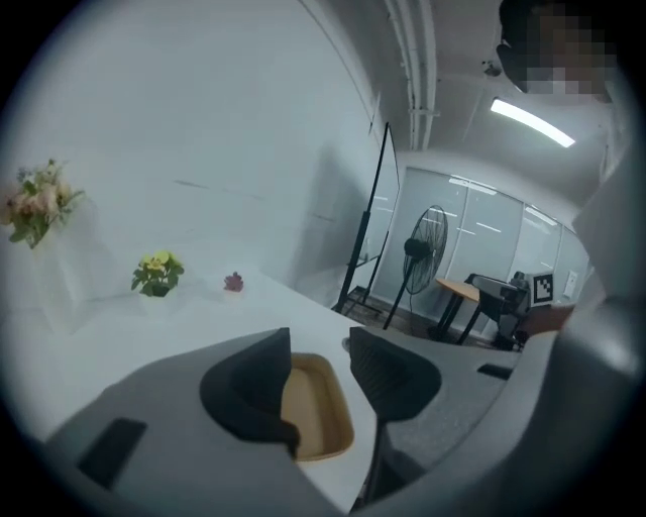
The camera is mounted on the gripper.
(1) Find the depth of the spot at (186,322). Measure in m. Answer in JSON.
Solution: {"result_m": 0.268}
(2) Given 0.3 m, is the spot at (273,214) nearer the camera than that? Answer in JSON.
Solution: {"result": false}
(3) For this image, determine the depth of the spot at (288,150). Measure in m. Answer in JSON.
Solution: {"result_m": 0.576}
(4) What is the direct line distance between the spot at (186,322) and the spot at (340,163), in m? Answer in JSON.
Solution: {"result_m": 1.159}
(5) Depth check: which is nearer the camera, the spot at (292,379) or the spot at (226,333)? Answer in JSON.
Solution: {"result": "spot at (292,379)"}
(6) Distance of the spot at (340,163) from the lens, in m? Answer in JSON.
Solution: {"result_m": 0.974}
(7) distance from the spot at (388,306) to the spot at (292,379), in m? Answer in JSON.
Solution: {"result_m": 2.548}
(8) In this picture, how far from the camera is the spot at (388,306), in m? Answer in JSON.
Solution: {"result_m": 2.384}
